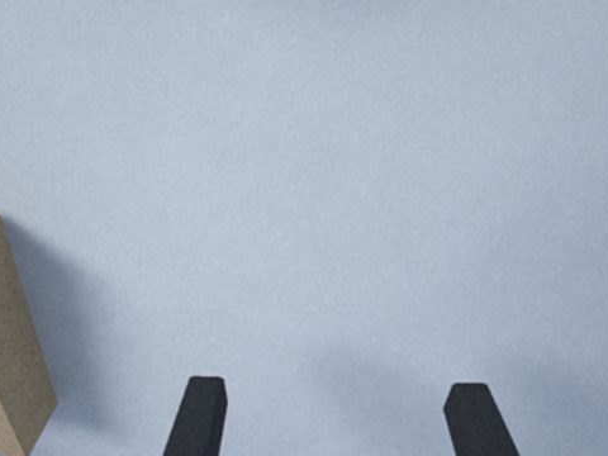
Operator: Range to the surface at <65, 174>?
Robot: I'd estimate 12.6 cm.
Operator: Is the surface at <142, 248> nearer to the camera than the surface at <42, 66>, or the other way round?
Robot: That's the surface at <42, 66>.
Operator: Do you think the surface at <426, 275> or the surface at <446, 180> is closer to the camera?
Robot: The surface at <446, 180> is nearer.
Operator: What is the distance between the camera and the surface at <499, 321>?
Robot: Depth: 15.6 cm.
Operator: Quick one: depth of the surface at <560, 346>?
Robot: I'd say 16.3 cm.
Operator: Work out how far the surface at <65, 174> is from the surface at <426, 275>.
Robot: 12.1 cm or so.
